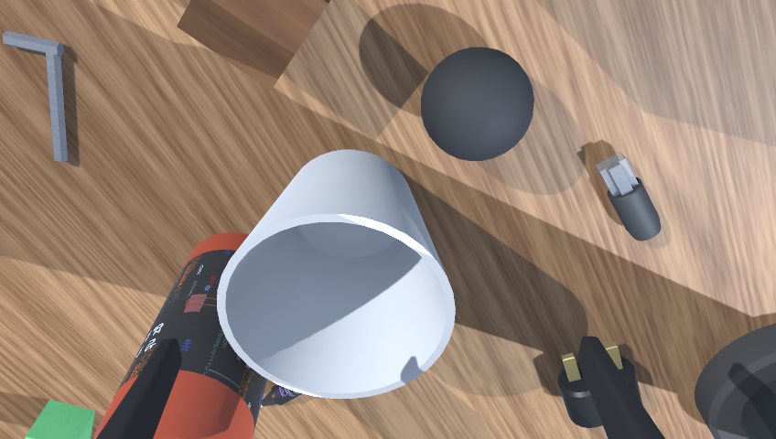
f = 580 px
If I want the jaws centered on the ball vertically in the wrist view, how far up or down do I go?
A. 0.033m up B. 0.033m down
A.
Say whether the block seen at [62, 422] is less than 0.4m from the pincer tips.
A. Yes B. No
A.
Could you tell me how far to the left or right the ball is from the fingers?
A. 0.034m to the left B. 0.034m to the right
B.
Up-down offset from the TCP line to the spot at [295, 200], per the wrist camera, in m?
0.004m up.
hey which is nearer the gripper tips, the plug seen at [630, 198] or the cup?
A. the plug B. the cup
B.
